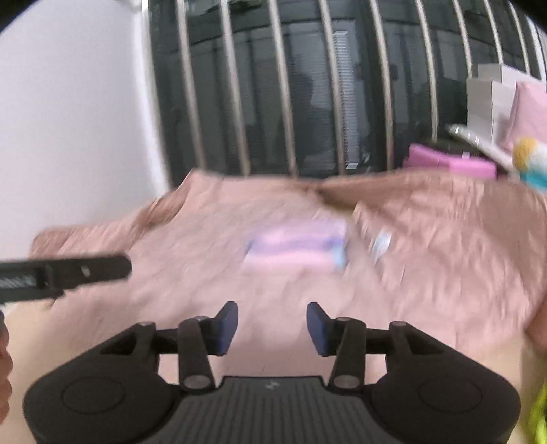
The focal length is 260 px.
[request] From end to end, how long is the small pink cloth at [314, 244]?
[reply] approximately 13.6 centimeters
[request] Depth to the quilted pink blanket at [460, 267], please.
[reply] approximately 26.9 centimeters
